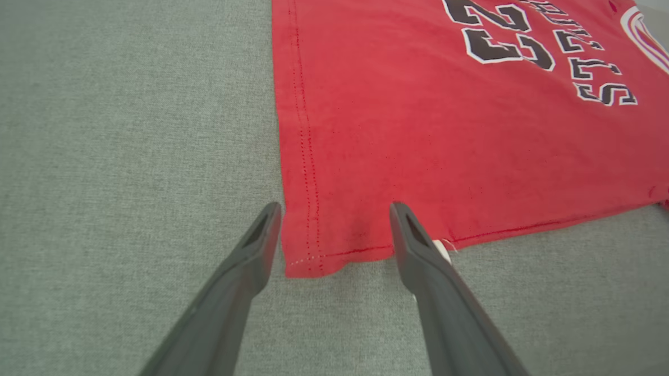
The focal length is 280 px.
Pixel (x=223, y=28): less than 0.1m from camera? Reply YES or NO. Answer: NO
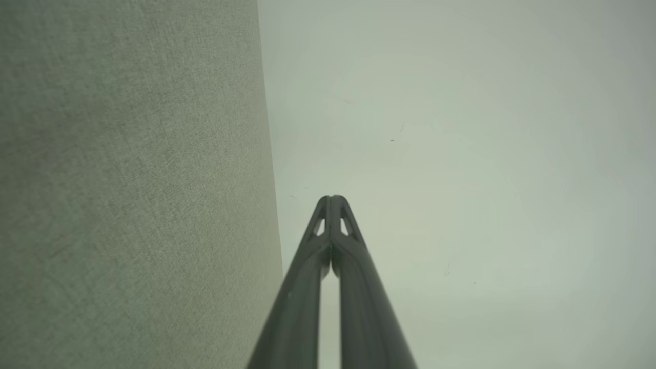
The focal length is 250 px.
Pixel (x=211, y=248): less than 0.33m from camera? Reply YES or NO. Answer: YES
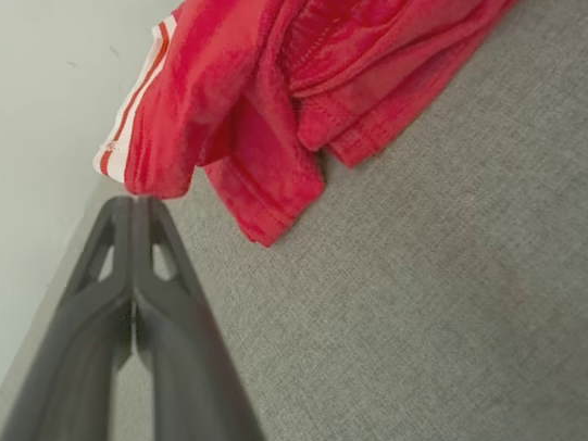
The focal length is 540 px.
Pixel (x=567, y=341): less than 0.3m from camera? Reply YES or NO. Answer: YES
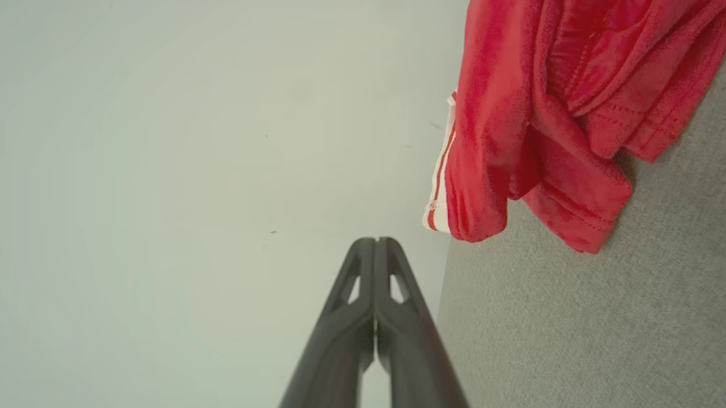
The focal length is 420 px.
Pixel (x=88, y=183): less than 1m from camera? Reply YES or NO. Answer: YES
